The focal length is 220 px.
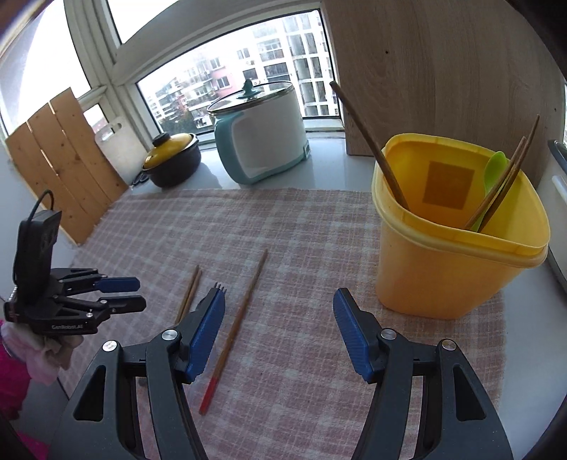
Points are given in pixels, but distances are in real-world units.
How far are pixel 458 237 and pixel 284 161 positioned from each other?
1.106 feet

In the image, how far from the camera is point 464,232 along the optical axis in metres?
0.079

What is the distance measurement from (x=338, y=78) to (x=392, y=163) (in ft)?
0.911

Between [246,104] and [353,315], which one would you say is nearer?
[353,315]

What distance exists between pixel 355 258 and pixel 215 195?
11.25 inches

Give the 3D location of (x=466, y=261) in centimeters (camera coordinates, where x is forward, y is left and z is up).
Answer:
(8.9, -10.6, -1.5)

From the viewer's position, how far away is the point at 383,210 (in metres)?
0.113

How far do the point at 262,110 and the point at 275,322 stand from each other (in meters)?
0.304

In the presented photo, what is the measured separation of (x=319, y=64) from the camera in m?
0.380

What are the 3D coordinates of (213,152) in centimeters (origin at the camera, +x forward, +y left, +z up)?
(56.3, 18.7, 23.4)

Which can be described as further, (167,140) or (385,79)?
(167,140)

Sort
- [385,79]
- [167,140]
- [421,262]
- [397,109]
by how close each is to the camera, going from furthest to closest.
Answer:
[167,140] > [397,109] > [385,79] > [421,262]

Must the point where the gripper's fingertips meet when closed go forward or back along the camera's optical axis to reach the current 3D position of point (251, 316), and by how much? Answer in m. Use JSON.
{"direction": "forward", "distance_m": 0.104}

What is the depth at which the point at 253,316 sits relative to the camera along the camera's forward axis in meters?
0.232

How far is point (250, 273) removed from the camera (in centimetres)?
27.1

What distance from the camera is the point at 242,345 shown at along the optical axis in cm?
21.2

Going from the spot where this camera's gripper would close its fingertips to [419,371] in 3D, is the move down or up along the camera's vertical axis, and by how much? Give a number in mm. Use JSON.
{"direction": "down", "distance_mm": 17}

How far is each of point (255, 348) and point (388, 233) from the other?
173 mm

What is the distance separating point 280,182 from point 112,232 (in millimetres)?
443

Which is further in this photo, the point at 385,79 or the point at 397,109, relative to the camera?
the point at 397,109

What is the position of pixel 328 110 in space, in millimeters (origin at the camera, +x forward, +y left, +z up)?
(468, -121, 311)

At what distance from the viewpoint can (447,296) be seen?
0.418ft

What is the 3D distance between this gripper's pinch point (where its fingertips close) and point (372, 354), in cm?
7.2

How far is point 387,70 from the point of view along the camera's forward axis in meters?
0.252

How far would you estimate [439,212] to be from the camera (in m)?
0.185

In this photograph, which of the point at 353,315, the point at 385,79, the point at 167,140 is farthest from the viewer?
the point at 167,140

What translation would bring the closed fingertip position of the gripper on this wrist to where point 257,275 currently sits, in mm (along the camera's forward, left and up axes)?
(137, 28, -13)
